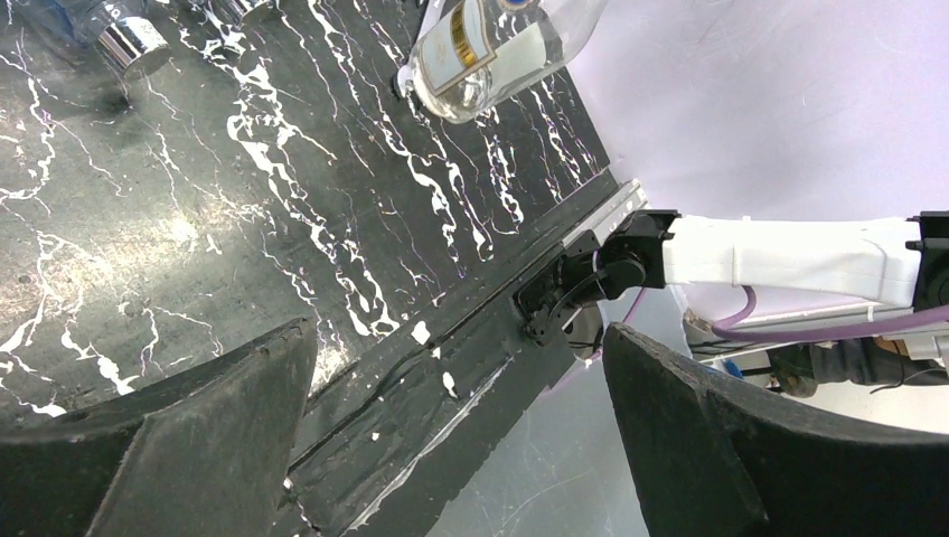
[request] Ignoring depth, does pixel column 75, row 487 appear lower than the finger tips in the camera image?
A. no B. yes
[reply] B. yes
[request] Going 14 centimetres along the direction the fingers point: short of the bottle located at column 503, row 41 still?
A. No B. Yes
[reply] B. Yes
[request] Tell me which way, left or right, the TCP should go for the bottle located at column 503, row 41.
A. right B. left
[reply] A. right
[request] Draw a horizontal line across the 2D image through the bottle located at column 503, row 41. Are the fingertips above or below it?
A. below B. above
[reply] A. below
